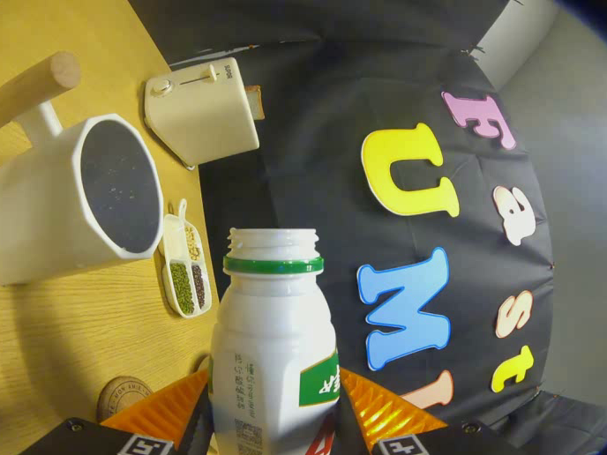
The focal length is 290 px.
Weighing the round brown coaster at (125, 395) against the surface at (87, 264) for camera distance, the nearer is the surface at (87, 264).
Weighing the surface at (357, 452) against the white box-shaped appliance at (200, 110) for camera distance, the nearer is the surface at (357, 452).
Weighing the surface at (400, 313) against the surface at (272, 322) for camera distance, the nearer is the surface at (272, 322).
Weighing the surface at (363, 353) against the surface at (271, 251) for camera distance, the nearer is the surface at (271, 251).
